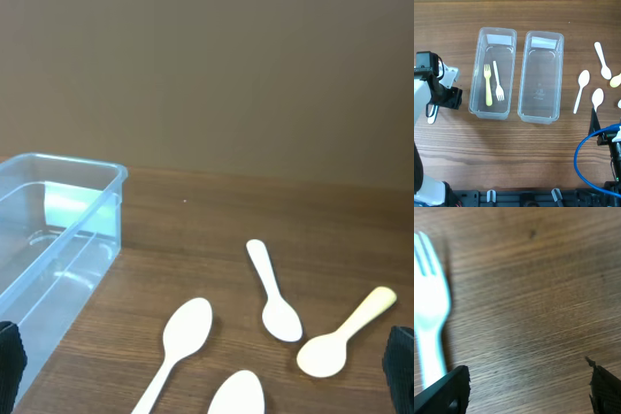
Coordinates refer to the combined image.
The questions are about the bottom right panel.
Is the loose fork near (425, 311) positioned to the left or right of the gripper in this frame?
left
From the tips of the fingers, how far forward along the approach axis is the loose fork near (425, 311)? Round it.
0.04 metres
